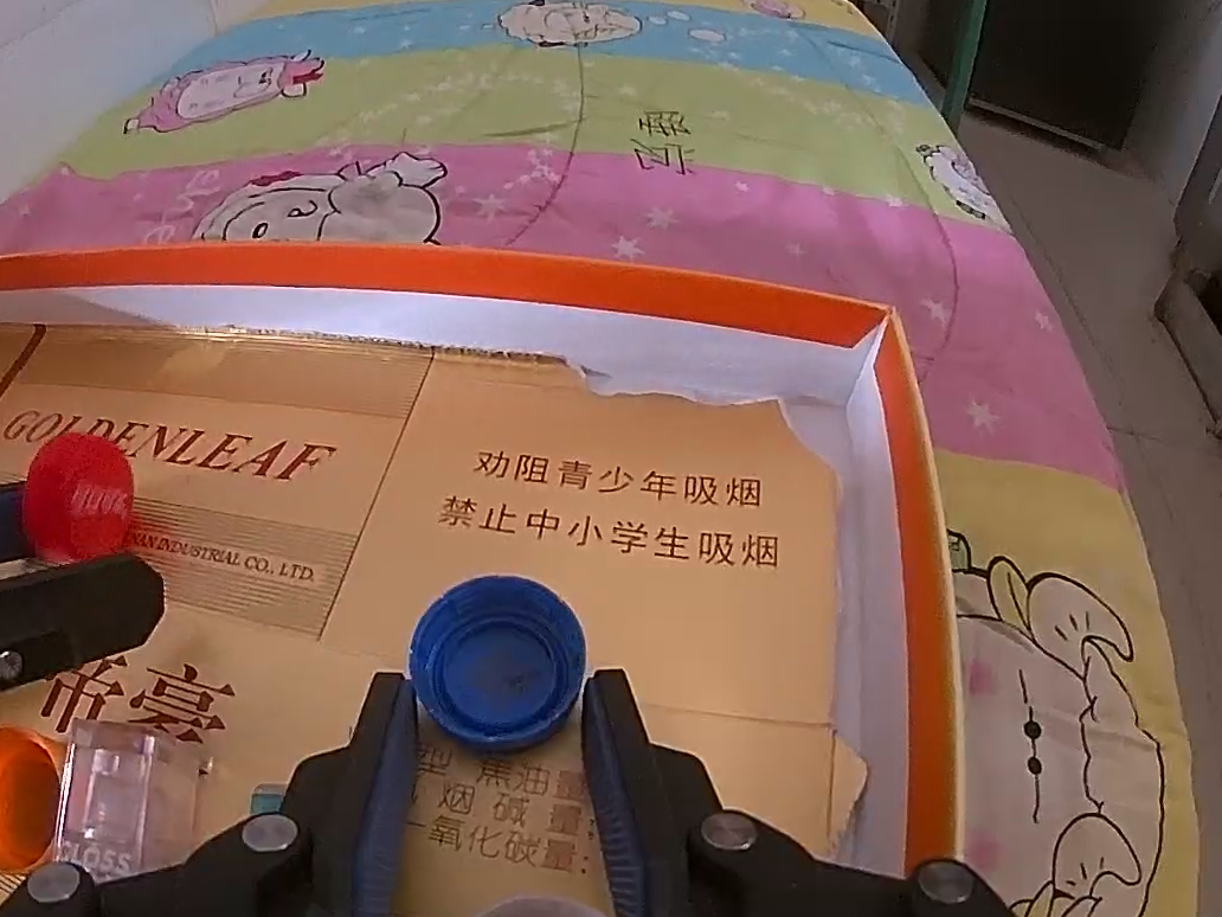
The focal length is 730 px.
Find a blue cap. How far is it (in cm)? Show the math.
Location: (499, 659)
Opposite edges: (438, 727), (558, 597)
Span in the image = √((558 - 438)² + (727 - 597)²) = 177 px
Physical span ≈ 3.0 cm
Distance = focal length · physical span / span in the image = 730 · 3.0 / 177 = 12.4 cm
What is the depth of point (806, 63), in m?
0.328
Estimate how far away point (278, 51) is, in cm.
37.9
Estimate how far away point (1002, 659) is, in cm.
13.0
